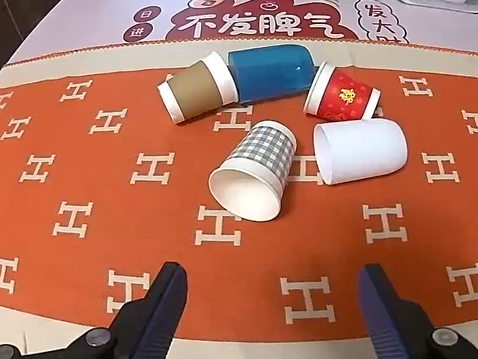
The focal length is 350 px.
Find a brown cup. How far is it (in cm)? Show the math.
Pixel: (204, 87)
Edge pixels: (164, 106), (230, 73)
Size in the image = √((230 − 164)² + (106 − 73)²) = 74 px
Real size ≈ 9.0 cm
Distance from the camera = focal length × real size ÷ size in the image = 350 × 9.0 ÷ 74 = 42.6 cm
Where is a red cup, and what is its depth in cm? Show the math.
Pixel: (337, 97)
Edge pixels: (311, 85), (375, 109)
Size in the image = √((375 − 311)² + (109 − 85)²) = 68 px
Real size ≈ 8.2 cm
Distance from the camera = focal length × real size ÷ size in the image = 350 × 8.2 ÷ 68 = 42.2 cm
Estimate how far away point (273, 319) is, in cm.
31.4
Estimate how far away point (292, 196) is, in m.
0.39
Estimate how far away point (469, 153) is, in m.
0.43
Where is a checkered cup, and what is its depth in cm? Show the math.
Pixel: (249, 182)
Edge pixels: (238, 216), (263, 120)
Size in the image = √((263 − 238)² + (216 − 120)²) = 99 px
Real size ≈ 10.7 cm
Distance from the camera = focal length × real size ÷ size in the image = 350 × 10.7 ÷ 99 = 37.8 cm
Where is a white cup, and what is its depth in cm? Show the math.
Pixel: (360, 148)
Edge pixels: (356, 120), (364, 178)
Size in the image = √((364 − 356)² + (178 − 120)²) = 59 px
Real size ≈ 6.4 cm
Distance from the camera = focal length × real size ÷ size in the image = 350 × 6.4 ÷ 59 = 38.0 cm
